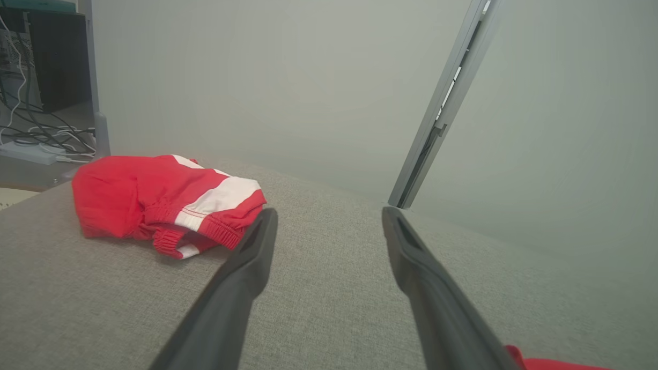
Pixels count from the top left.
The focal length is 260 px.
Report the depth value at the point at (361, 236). 34.9 centimeters
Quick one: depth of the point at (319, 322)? 22.0 centimeters
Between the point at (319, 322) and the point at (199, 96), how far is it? 74.5 centimeters
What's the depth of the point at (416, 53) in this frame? 62.7 centimeters
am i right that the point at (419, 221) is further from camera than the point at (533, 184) no
